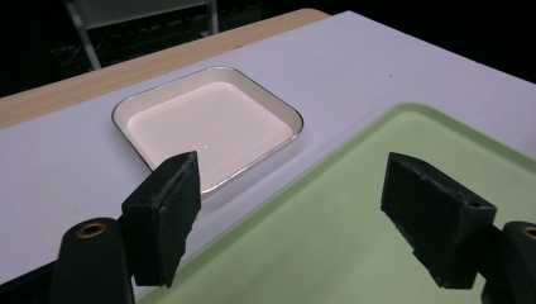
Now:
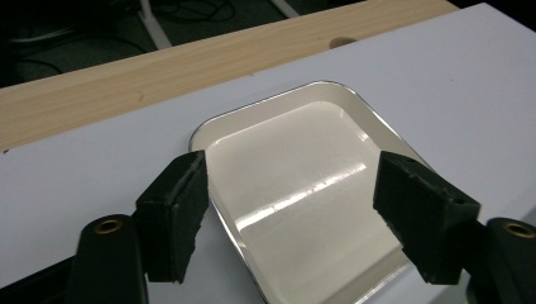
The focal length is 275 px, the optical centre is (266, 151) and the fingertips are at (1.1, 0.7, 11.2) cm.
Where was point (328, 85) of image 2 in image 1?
[221, 69]
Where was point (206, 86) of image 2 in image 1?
[130, 86]
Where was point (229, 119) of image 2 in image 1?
[142, 98]
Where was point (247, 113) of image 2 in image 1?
[157, 93]
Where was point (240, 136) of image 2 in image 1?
[153, 112]
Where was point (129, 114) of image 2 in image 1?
[68, 110]
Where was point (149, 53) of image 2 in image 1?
[86, 73]
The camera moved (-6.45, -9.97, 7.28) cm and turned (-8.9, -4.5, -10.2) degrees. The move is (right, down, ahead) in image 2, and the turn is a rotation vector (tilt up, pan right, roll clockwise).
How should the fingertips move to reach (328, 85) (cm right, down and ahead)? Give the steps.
Same point in image 1: (221, 69)
Lens distortion: small
With the camera's turn undone = (221, 69) rotated by (8.9, 4.5, 10.2) degrees = (261, 16)
Disparity in y = 16 - 85 = -69 px
Pixels from centre = 16 - 151 = -135 px
Depth = (focal length · move down - pixels from centre · move ahead) / disparity = (275 · (-9.97) - (-135) · 7.28) / (-69) = (-2741.75 - (-982.8)) / (-69) = -1758.95 / (-69) = 25.5 cm
Right of the camera = (x - centre x) · depth / focal length = (328 - 266) · 25.5 / 275 = 5.7 cm
Down from the camera = (y - centre y) · depth / focal length = (85 - 151) · 25.5 / 275 = -6.1 cm
Offset = (right, down, depth) - fingertips = (5.7, -6.1, 25.5) - (1.1, 0.7, 11.2) = (4.6, -6.8, 14.3) cm
Between the fingers? no
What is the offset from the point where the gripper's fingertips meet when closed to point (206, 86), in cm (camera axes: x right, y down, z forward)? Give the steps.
Same point in image 1: (130, 86)
Lens distortion: small
With the camera's turn undone = (130, 86) rotated by (8.9, 4.5, 10.2) degrees = (167, 20)
Disparity in y = 20 - 86 = -66 px
Pixels from centre = 20 - 151 = -131 px
Depth = (focal length · move down - pixels from centre · move ahead) / disparity = (275 · (-9.97) - (-131) · 7.28) / (-66) = (-2741.75 - (-953.68)) / (-66) = -1788.07 / (-66) = 27.1 cm
Right of the camera = (x - centre x) · depth / focal length = (206 - 266) · 27.1 / 275 = -5.9 cm
Down from the camera = (y - centre y) · depth / focal length = (86 - 151) · 27.1 / 275 = -6.4 cm
Offset = (right, down, depth) - fingertips = (-5.9, -6.4, 27.1) - (1.1, 0.7, 11.2) = (-7.0, -7.1, 15.9) cm
Between the fingers? no
